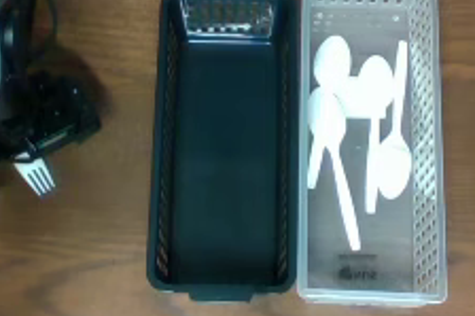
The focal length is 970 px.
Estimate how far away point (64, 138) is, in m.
0.85
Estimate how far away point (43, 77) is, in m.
0.87
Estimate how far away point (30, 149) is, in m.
0.84
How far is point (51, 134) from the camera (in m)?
0.84
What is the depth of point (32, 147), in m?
0.84
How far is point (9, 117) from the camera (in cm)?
78.7
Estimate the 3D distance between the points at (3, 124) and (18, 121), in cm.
1.2
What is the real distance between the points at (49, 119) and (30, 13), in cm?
10.3
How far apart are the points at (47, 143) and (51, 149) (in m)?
0.01
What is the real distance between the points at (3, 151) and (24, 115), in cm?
5.6
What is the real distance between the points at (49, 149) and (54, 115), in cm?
3.1
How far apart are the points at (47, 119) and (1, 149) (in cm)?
4.8
